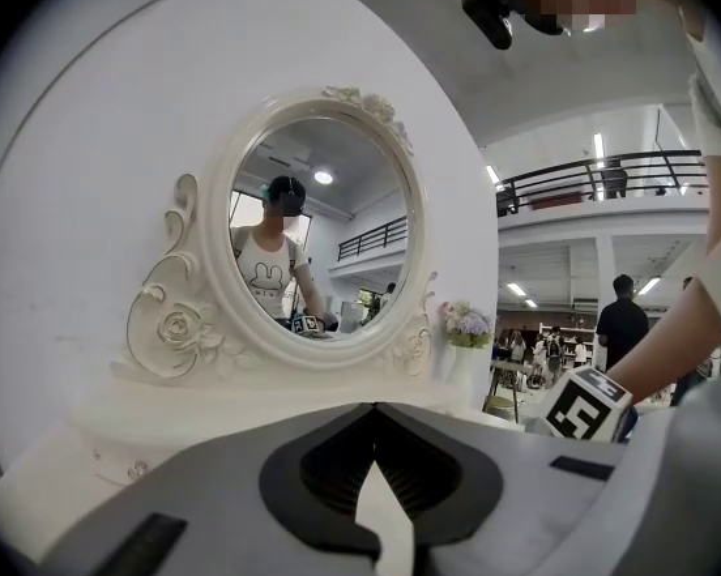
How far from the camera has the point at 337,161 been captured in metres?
0.457

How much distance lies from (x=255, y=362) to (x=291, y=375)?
0.232ft

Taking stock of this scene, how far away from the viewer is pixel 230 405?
0.853 feet

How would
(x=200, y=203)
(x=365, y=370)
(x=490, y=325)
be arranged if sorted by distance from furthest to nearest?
(x=490, y=325) > (x=365, y=370) > (x=200, y=203)

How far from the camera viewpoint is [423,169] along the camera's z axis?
0.586 meters

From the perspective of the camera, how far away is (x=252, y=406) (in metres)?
0.279

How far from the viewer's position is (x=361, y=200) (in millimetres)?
490

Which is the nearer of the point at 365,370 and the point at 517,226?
the point at 365,370

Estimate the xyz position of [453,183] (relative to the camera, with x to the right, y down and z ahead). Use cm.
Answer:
(38.0, -44.2, 72.3)

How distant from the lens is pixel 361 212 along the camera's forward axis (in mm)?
488

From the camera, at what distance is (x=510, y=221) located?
253.0 cm

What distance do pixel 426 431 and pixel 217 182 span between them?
396mm

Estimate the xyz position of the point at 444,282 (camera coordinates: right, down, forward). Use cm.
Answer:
(28.7, -2.0, 63.7)

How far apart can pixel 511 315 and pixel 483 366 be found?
17.795 feet

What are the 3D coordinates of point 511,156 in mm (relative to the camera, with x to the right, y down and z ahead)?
(3269, -3024, 3262)

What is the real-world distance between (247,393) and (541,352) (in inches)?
244.47

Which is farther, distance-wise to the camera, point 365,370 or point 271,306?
point 365,370

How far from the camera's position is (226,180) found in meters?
0.271

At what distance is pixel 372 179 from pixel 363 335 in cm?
41.8

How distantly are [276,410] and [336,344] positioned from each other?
0.168 m

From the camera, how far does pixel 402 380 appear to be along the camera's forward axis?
0.488 meters

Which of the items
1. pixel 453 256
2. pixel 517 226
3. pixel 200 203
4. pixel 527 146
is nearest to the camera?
pixel 200 203
